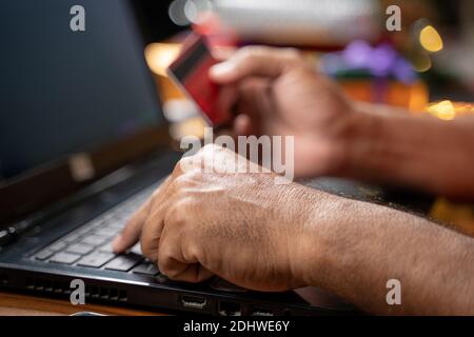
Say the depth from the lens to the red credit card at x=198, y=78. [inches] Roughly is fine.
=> 32 inches from the camera.
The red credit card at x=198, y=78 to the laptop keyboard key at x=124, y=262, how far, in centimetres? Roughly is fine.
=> About 25 centimetres apart.
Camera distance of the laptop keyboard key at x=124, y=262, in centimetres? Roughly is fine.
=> Around 59 centimetres.
